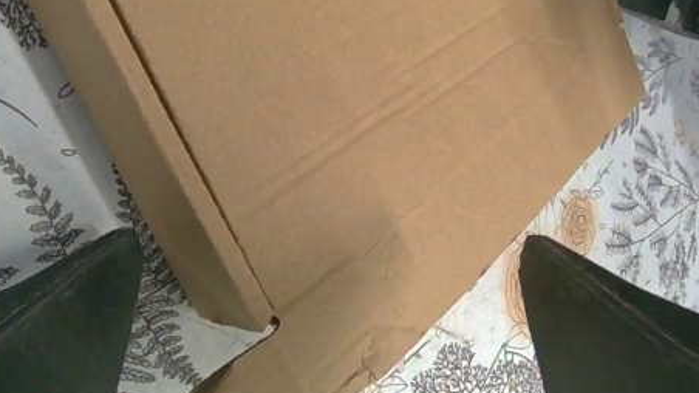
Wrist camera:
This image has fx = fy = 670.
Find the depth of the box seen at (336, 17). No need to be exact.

0.17 m

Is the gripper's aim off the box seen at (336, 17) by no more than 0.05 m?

Yes

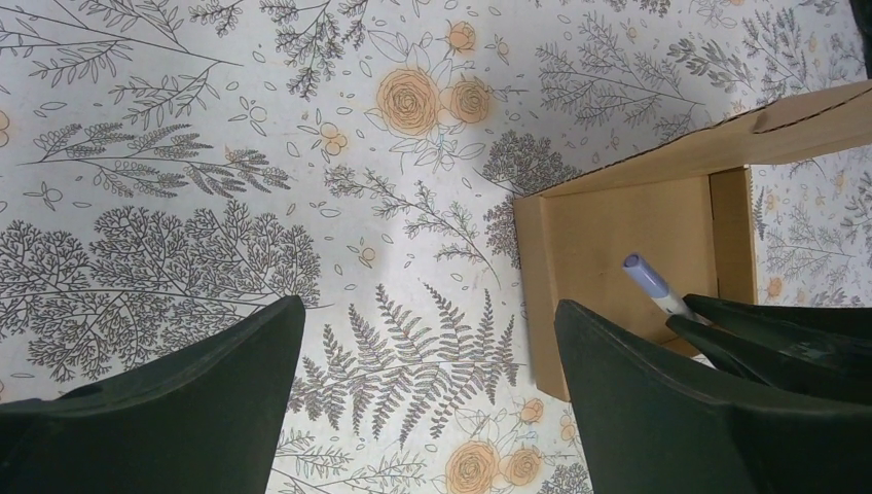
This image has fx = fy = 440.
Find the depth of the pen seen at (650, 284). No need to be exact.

0.25 m

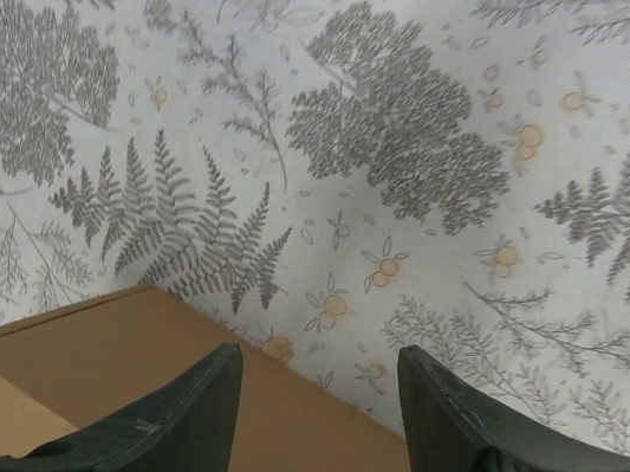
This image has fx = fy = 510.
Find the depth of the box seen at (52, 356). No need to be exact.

0.20 m

